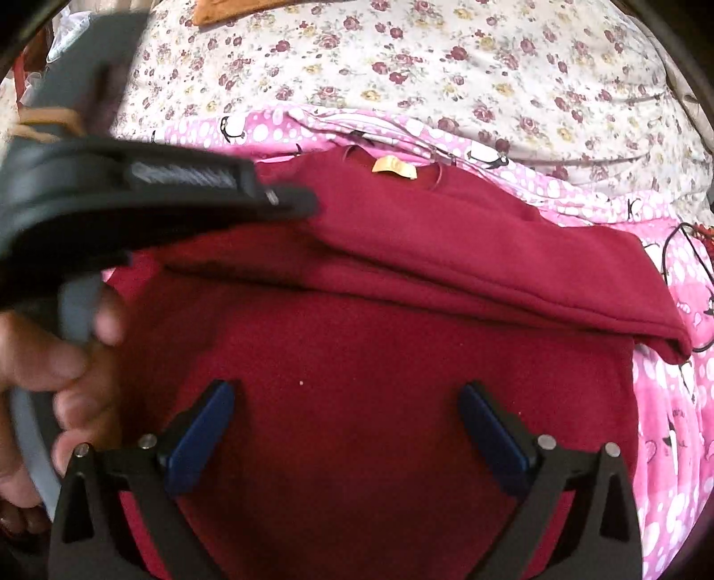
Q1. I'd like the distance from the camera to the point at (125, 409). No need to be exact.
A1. around 0.10 m

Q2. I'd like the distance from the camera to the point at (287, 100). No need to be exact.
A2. around 0.28 m

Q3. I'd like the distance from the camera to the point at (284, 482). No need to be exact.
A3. around 0.08 m

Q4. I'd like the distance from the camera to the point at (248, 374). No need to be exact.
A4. around 0.11 m

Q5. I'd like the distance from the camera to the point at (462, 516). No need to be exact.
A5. around 0.07 m

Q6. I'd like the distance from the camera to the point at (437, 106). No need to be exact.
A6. around 0.25 m

